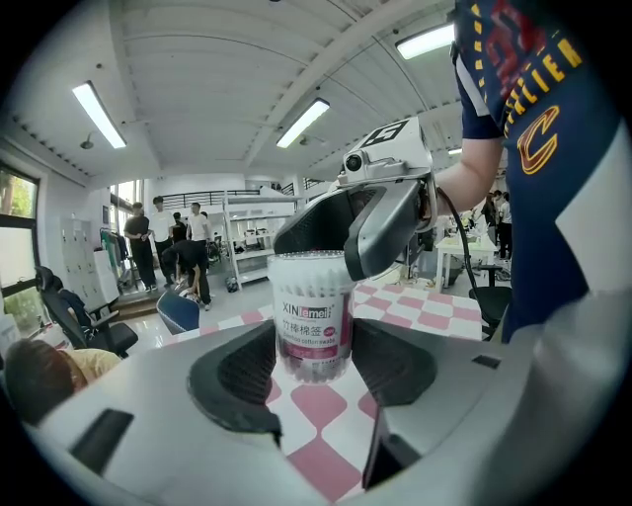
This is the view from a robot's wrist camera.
How far into the scene is the pink label at pixel column 314, row 331, counting from the camera? Round it.
~0.07 m.
Which one is less deep in the scene, the surface at column 332, row 284 or the surface at column 438, row 299?
The surface at column 332, row 284.
How much depth separates the surface at column 338, row 131 from the surface at column 305, row 154? Round it.
~0.98 m.
In this image, is the surface at column 369, row 149 over 0.1 m away from the camera?
Yep.
